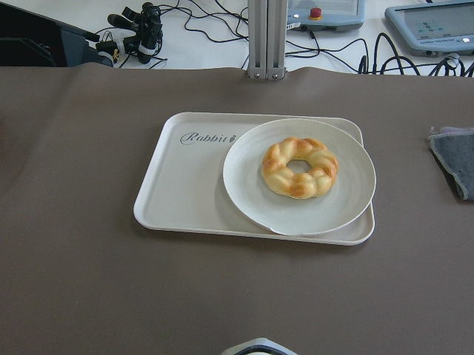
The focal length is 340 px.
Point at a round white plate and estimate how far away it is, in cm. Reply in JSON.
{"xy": [289, 216], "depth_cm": 43.7}
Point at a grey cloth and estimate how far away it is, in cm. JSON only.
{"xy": [452, 146], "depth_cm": 49.2}
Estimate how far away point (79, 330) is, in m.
0.368
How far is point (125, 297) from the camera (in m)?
0.388
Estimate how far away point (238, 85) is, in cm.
62.3
